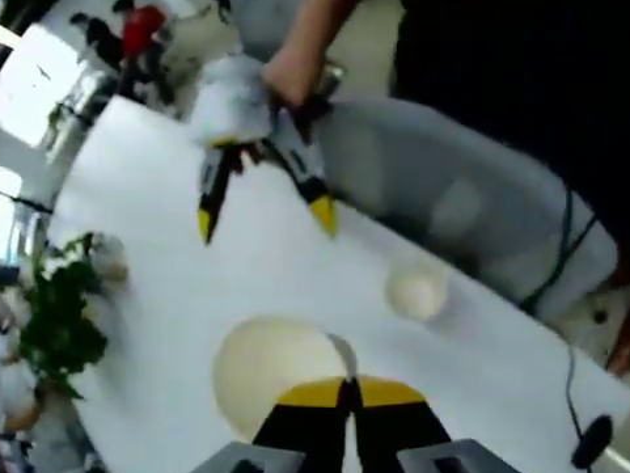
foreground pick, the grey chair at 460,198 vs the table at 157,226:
the grey chair
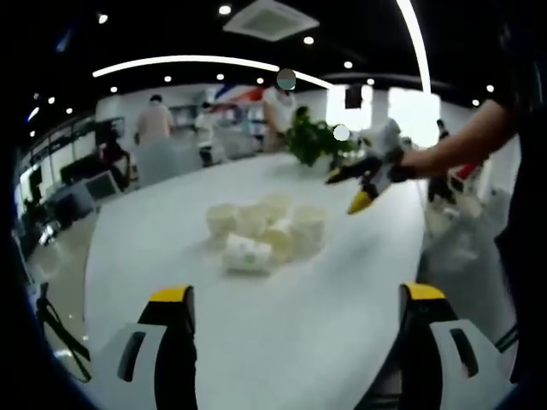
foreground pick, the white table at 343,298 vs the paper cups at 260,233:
the white table
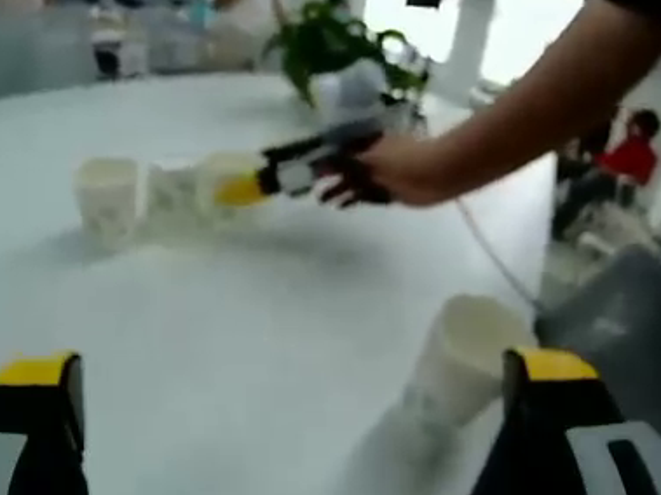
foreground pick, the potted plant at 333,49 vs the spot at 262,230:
the spot at 262,230
